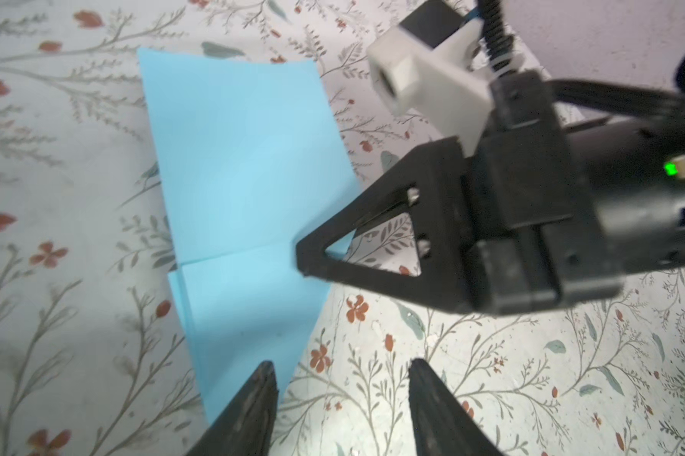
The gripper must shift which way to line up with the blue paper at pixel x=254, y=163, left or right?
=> left
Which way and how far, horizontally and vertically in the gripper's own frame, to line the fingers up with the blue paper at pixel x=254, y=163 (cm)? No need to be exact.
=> 5 to the left / 5 up
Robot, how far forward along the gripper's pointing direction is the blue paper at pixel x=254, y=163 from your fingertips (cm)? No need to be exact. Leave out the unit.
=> 8
